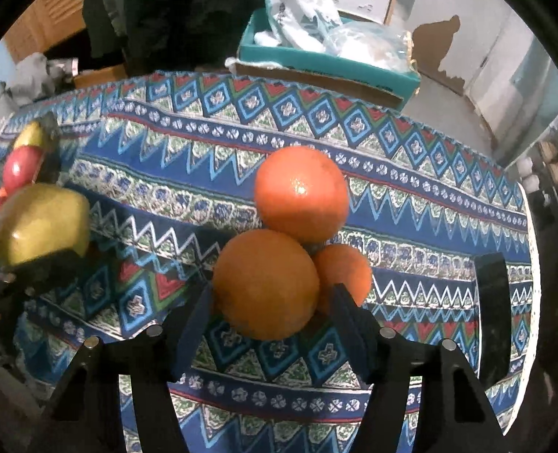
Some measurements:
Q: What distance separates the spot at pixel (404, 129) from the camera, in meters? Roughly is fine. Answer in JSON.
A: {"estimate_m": 0.20}
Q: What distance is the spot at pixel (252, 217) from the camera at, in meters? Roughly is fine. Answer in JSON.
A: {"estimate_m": 0.17}
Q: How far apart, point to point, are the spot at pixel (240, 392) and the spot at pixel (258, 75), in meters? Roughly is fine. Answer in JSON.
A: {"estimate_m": 0.45}
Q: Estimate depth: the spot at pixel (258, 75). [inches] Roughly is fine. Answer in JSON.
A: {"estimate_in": 14}
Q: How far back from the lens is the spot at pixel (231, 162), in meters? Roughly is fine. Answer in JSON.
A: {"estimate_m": 0.18}
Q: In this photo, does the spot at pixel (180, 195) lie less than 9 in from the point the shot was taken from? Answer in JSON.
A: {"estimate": true}
